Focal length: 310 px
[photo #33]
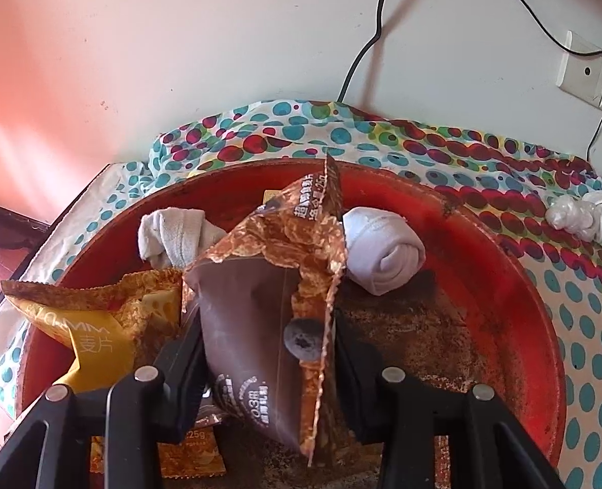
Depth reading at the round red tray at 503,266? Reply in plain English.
The depth of the round red tray at 503,266 is 18.3 centimeters.

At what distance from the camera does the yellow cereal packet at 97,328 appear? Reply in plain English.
The z-distance from the camera to the yellow cereal packet at 97,328 is 11.4 centimeters.

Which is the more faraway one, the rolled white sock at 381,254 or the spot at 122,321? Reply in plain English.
Measured from the camera, the farther of the rolled white sock at 381,254 and the spot at 122,321 is the rolled white sock at 381,254.

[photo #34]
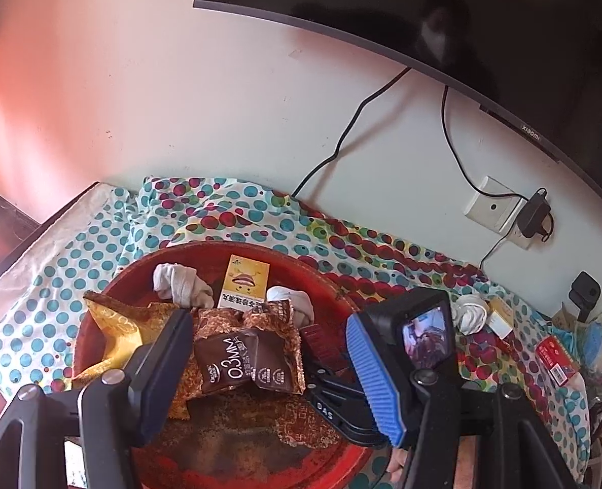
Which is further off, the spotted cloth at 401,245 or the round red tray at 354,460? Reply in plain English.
Between the spotted cloth at 401,245 and the round red tray at 354,460, the greater distance from the camera belongs to the spotted cloth.

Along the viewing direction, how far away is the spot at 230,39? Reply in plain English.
Measured from the camera, the spot at 230,39 is 41.1 centimeters away.

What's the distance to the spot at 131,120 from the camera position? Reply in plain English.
The spot at 131,120 is at a depth of 53.7 centimeters.

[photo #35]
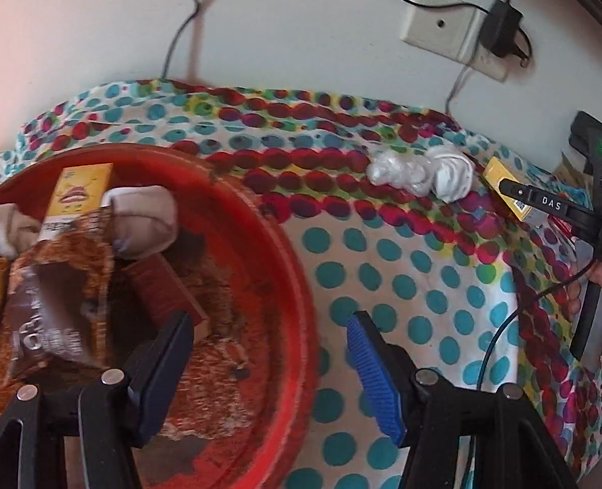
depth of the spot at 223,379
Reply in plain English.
From the viewpoint of this photo, the spot at 223,379 is 18.5 centimeters away.

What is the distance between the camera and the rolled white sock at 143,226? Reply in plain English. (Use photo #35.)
The z-distance from the camera to the rolled white sock at 143,226 is 19.4 centimeters.

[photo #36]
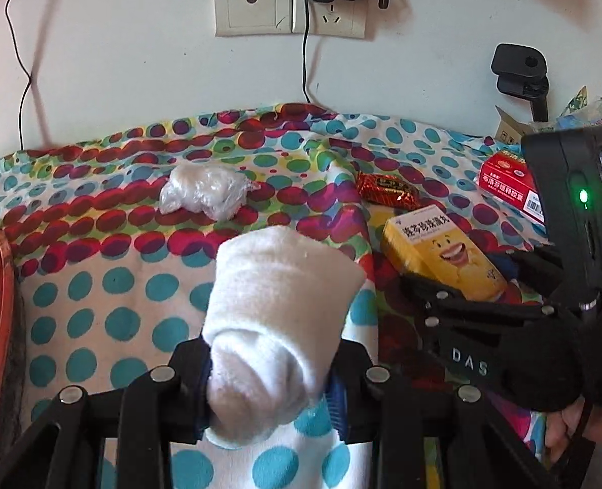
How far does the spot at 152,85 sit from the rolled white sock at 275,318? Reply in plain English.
A straight line from the rolled white sock at 275,318 to the spot at 152,85 would be 34.0 centimeters long.

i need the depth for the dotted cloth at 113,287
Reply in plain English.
The camera is separated from the dotted cloth at 113,287 by 18.8 centimeters.

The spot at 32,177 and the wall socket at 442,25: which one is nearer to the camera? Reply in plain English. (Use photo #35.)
Of the spot at 32,177 and the wall socket at 442,25, the lower depth value goes to the spot at 32,177.

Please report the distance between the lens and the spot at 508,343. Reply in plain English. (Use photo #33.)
The z-distance from the camera to the spot at 508,343 is 17.4 centimeters.

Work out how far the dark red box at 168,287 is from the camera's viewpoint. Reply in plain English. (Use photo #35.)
Looking through the camera, the dark red box at 168,287 is about 18.3 centimeters away.

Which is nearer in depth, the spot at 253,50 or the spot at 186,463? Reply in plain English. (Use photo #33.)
When the spot at 253,50 and the spot at 186,463 are compared by distance to the camera, the closer is the spot at 186,463.

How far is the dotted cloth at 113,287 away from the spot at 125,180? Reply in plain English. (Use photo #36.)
The actual distance between the dotted cloth at 113,287 and the spot at 125,180 is close to 13.2 centimeters.

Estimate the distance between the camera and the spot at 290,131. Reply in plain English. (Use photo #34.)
In camera coordinates, the spot at 290,131 has a depth of 49.4 centimeters.

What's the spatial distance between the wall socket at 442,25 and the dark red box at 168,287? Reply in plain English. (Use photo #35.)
In the real scene, the wall socket at 442,25 and the dark red box at 168,287 are separated by 41.0 centimeters, point to point.

